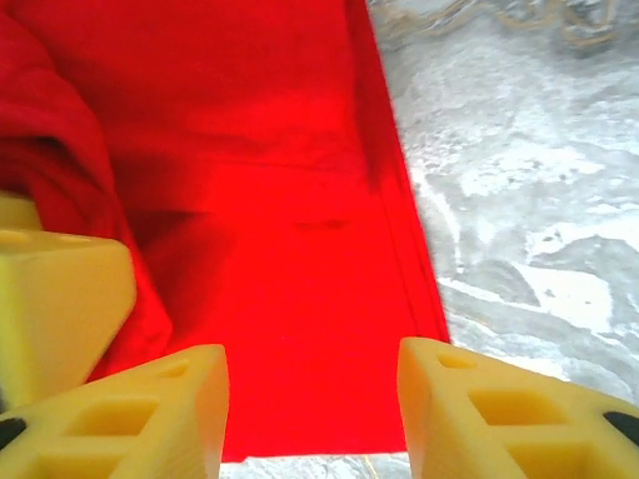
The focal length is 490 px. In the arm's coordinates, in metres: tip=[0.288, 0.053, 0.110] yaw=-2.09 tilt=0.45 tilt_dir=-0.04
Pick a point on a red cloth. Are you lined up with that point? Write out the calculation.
Red cloth: pixel (164, 75)
Going straight down, the gripper lands at: (364, 261)
Error right in the image ≈ -0.073 m
Error up in the image ≈ 0.072 m
Image right, in the arm's axes = (cos(yaw), sin(yaw)) = (cos(-2.09), sin(-2.09)) = (-0.496, -0.868)
Image up, in the arm's axes = (-sin(yaw), cos(yaw)) = (0.868, -0.496)
Move = error right × image right + error up × image up = -0.073 × (-0.496, -0.868) + 0.072 × (0.868, -0.496) = (0.099, 0.028) m
Target = tip + move = (0.288, 0.053) + (0.099, 0.028) = (0.387, 0.081) m
Length of the move = √(0.099² + 0.028²) = 0.103 m
Lined up (within 0.02 m)? 0.103 ≥ 0.02, so no
